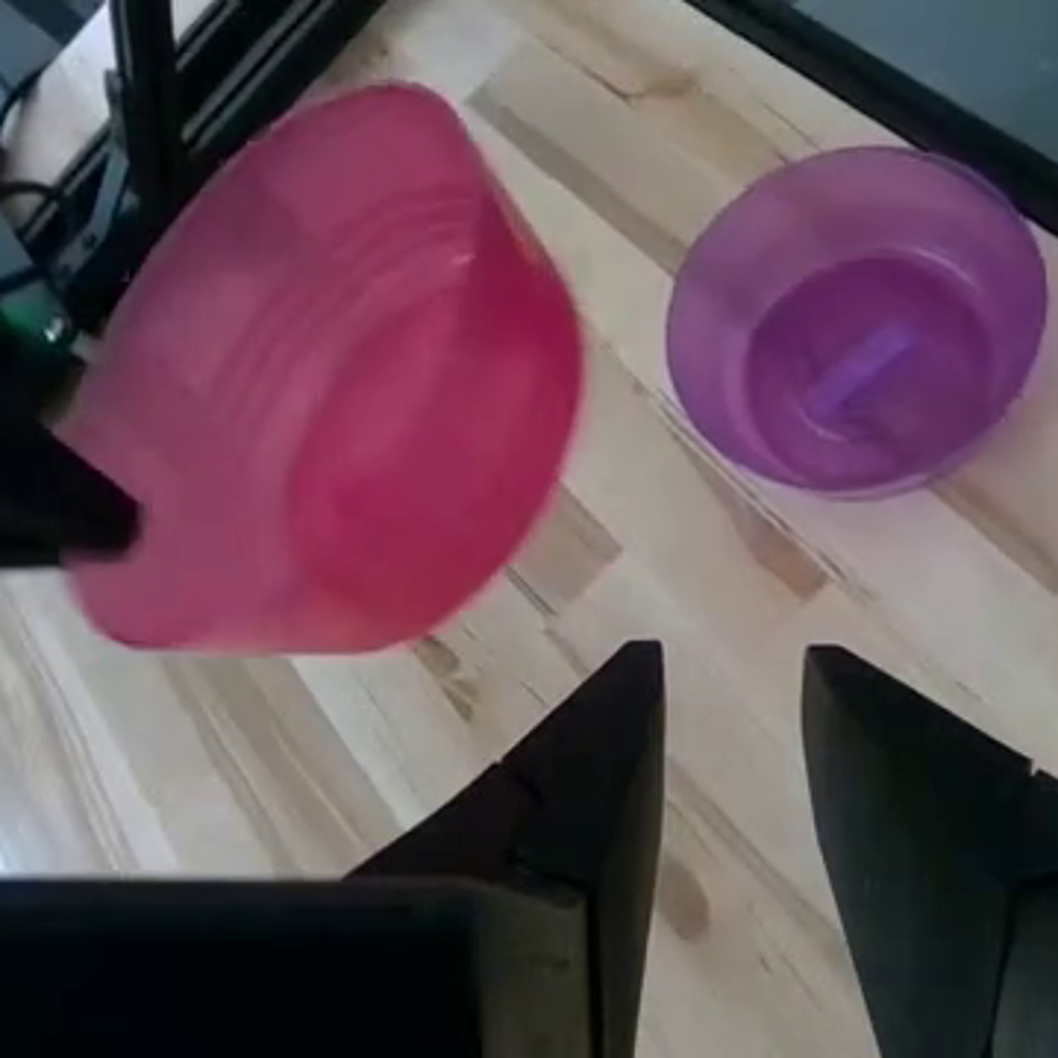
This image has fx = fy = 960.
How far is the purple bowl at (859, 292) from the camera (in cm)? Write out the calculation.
Real size ~ 12.6 cm
Edges: (723, 453), (991, 185)
Size in the image = sqrt((991 - 723)**2 + (453 - 185)**2) = 379 px
Depth = focal length * real size / size in the image = 960 * 12.6 / 379 = 31.9 cm
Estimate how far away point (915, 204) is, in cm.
33.6
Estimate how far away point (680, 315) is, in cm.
35.5
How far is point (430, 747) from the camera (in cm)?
36.1
